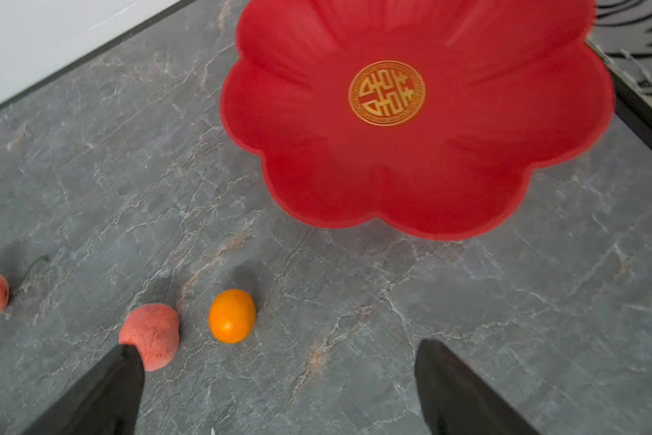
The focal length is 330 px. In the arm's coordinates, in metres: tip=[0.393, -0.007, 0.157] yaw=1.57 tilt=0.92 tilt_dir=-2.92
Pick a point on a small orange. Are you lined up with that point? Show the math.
Small orange: at (231, 315)
Going straight down, the gripper lands at: (336, 340)
Gap right in the picture ≈ -0.064 m
Gap up in the picture ≈ 0.015 m
Picture right, in the arm's axes = (cos(yaw), sin(yaw)) = (cos(1.57), sin(1.57)) = (0.001, 1.000)
Picture up, in the arm's axes = (-sin(yaw), cos(yaw)) = (-1.000, 0.001)
Move = gap right · picture right + gap up · picture up = -0.064 · (0.001, 1.000) + 0.015 · (-1.000, 0.001) = (-0.015, -0.064) m
New position = tip + move = (0.393, -0.007) + (-0.015, -0.064) = (0.378, -0.071) m
Length of the move = √((-0.015)² + (-0.064)²) = 0.066 m
Lined up (within 0.02 m)? 0.066 ≥ 0.02, so no
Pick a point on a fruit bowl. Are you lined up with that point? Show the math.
Fruit bowl: at (326, 18)
Going straight down, the gripper lands at: (336, 340)
Gap right in the picture ≈ 0.014 m, after correcting for the viewing angle (in raw pixels, the point is left of the landing spot)
Gap up in the picture ≈ 0.249 m
Picture right, in the arm's axes = (cos(yaw), sin(yaw)) = (cos(1.57), sin(1.57)) = (0.001, 1.000)
Picture up, in the arm's axes = (-sin(yaw), cos(yaw)) = (-1.000, 0.001)
Move = gap right · picture right + gap up · picture up = 0.014 · (0.001, 1.000) + 0.249 · (-1.000, 0.001) = (-0.249, 0.014) m
New position = tip + move = (0.393, -0.007) + (-0.249, 0.014) = (0.144, 0.007) m
Length of the move = √((-0.249)² + 0.014²) = 0.249 m
Lined up (within 0.02 m)? 0.249 ≥ 0.02, so no
